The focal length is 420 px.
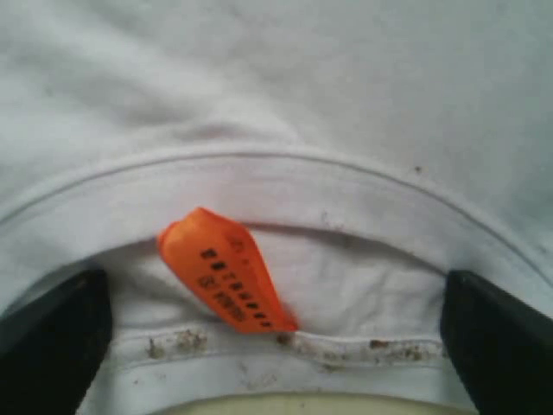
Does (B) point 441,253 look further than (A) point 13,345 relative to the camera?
Yes

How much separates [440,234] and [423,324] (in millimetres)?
29

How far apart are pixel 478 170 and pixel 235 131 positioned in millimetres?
64

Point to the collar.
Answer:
(363, 194)

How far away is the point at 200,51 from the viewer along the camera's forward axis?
0.099 m

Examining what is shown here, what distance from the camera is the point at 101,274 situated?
0.113 metres

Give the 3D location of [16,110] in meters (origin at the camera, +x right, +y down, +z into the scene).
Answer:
(-0.061, -0.018, 0.102)

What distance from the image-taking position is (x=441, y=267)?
0.115 meters

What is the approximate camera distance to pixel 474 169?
11.2 centimetres

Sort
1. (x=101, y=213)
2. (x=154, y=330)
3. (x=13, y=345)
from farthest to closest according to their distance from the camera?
(x=154, y=330), (x=101, y=213), (x=13, y=345)

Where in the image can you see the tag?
[228, 281]

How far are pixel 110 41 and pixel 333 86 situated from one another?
0.174ft

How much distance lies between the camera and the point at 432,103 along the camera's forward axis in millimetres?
107

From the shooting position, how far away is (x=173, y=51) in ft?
0.323

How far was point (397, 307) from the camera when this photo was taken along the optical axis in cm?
12.0

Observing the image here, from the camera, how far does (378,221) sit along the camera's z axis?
4.32 inches

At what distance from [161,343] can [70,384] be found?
26mm

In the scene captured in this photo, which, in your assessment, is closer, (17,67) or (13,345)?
(13,345)

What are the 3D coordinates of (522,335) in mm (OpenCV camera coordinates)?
(50, 30, 86)
